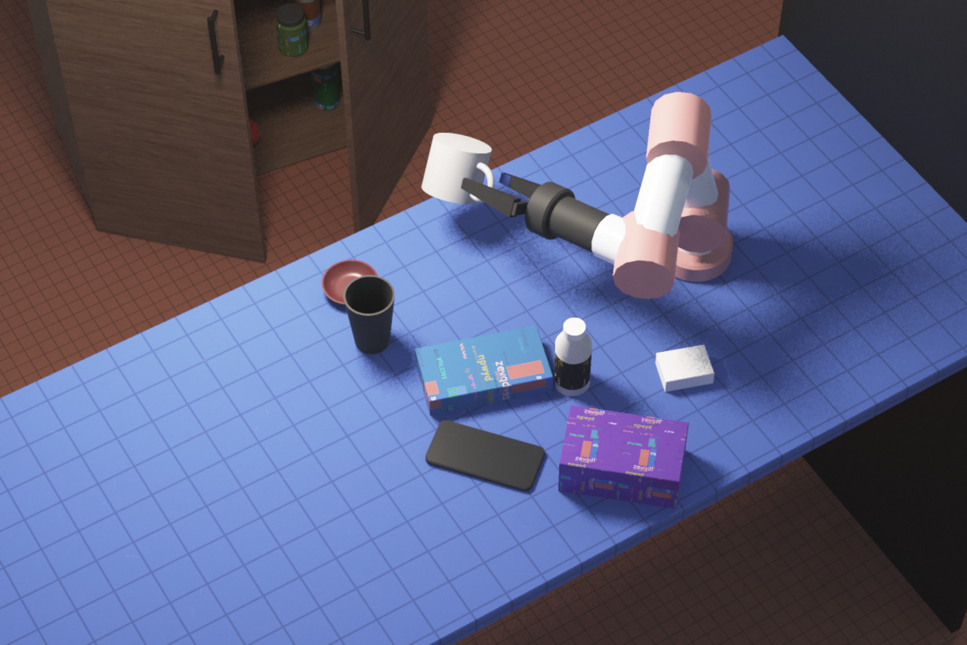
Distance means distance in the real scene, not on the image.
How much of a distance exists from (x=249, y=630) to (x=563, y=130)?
6.556 ft

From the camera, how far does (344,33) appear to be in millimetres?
3956

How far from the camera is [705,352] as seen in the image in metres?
3.09

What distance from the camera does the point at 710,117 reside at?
304.5cm

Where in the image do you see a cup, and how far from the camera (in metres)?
[370,312], 3.126 metres

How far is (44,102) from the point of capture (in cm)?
467.5

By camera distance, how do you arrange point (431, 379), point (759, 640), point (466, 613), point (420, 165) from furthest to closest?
point (420, 165) → point (759, 640) → point (431, 379) → point (466, 613)

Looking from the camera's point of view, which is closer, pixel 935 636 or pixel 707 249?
pixel 707 249

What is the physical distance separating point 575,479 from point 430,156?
0.54 meters

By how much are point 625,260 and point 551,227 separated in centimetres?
15.3

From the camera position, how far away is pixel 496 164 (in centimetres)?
456.3

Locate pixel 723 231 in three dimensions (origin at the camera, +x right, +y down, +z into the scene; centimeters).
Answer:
(33.9, -12.8, 311.0)

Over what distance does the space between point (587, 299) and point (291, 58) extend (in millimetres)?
1412

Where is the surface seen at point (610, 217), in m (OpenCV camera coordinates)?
(0.174, -0.145, 3.024)

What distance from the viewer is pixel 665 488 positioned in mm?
2926

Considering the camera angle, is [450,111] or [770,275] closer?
[770,275]

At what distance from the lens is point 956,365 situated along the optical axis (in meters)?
3.12

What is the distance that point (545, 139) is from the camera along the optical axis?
15.106 ft

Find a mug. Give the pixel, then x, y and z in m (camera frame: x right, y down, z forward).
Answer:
[455,167], at (-0.039, -0.221, 3.139)
